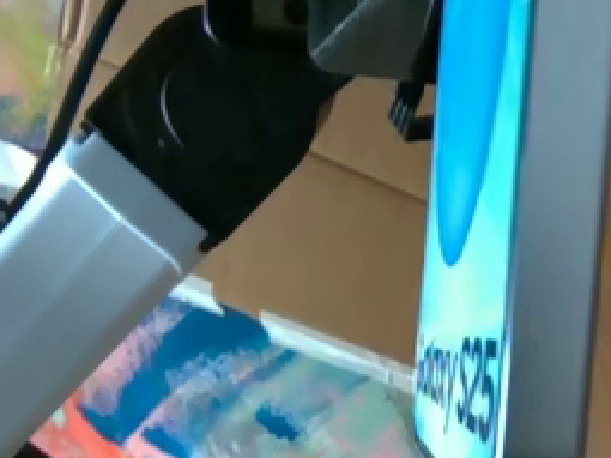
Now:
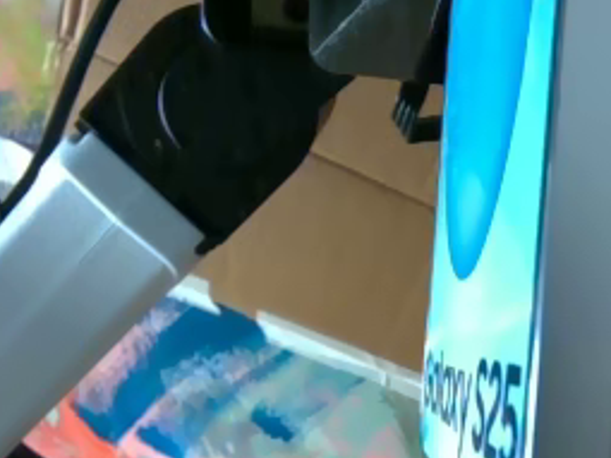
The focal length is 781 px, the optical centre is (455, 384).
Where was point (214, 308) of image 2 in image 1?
[217, 308]
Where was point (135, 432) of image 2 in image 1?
[141, 433]
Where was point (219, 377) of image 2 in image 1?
[223, 378]
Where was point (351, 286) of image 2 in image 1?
[353, 285]
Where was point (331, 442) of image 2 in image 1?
[336, 441]
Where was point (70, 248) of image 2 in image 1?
[76, 246]
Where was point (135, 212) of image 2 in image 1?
[139, 210]
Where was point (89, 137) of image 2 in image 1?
[94, 138]
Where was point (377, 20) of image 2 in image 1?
[368, 21]
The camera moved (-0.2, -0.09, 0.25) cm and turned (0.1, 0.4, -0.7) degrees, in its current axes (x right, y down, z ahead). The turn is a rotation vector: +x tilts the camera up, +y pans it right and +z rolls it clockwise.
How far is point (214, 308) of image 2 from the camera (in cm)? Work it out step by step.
Match in image 1: (217, 308)
Lens distortion: small
With the camera's turn undone = (217, 308) rotated by (-0.1, -0.4, 0.7) degrees = (212, 306)
Parallax in x = 212 - 214 = -2 px, too small to triangulate
Depth by eye ~ 92.2 cm
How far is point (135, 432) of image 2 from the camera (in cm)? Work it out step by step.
Match in image 1: (141, 433)
Lens distortion: small
With the camera's turn undone = (141, 433) rotated by (-0.1, -0.4, 0.7) degrees = (134, 431)
Parallax in x = 134 - 135 = -1 px, too small to triangulate
Depth by eye ~ 102.9 cm
